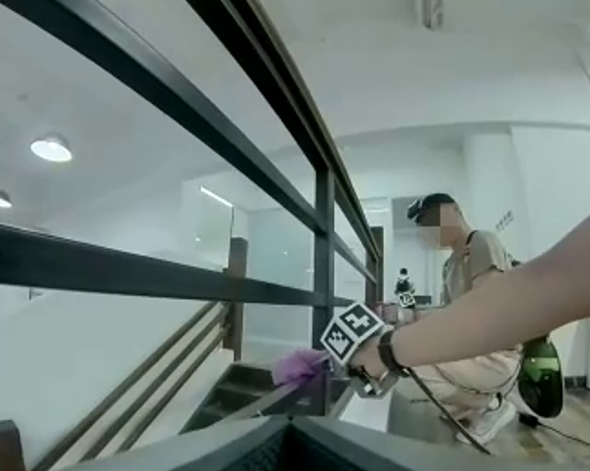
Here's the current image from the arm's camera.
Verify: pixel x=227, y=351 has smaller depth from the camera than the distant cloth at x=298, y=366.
nope
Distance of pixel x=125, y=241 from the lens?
367.2 cm
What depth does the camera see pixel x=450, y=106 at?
216.6 cm
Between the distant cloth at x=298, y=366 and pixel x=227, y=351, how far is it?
210.5 cm
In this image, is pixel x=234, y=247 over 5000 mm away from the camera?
nope
